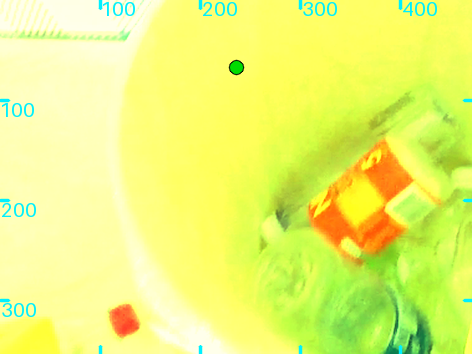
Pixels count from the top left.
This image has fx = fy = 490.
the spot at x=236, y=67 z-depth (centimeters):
29.5
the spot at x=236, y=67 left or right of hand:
left
